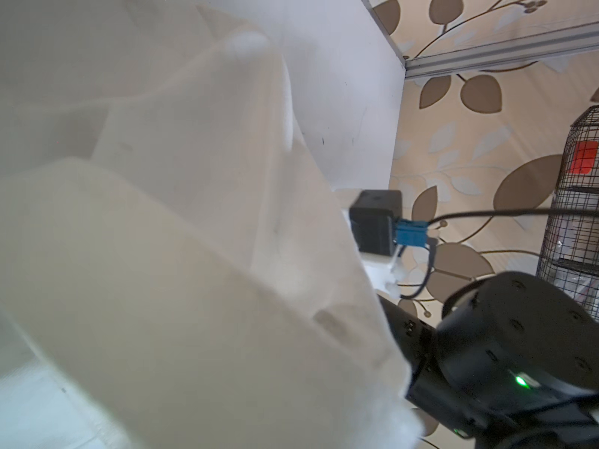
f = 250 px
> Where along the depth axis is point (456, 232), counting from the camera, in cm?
62.6 centimetres
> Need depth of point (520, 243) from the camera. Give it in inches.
21.8 inches
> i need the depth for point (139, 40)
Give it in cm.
17.2 centimetres
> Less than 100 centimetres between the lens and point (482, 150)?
yes
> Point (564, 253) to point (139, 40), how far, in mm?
686 millimetres
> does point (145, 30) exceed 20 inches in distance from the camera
no
